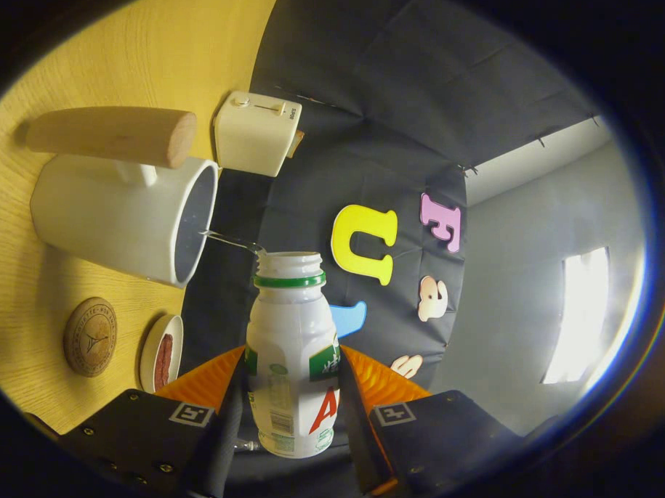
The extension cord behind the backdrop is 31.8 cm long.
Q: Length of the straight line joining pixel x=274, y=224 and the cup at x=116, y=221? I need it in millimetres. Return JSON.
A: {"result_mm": 667}
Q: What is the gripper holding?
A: A white plastic bottle, without a cap
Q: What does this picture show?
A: A sideways fisheye view shows a gripper with a white bottle near a wooden table holding a large white mug, a toaster, a round coaster and a small dish, with colorful letters on a black backdrop.
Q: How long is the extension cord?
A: 31.8 cm
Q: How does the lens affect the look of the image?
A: Strong fisheye distortion with dark corners
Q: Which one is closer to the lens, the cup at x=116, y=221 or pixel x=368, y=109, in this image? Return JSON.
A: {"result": "cup at x=116, y=221"}
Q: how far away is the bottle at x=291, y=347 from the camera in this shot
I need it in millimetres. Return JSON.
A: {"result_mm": 101}
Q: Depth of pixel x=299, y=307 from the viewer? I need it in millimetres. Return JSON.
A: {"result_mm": 108}
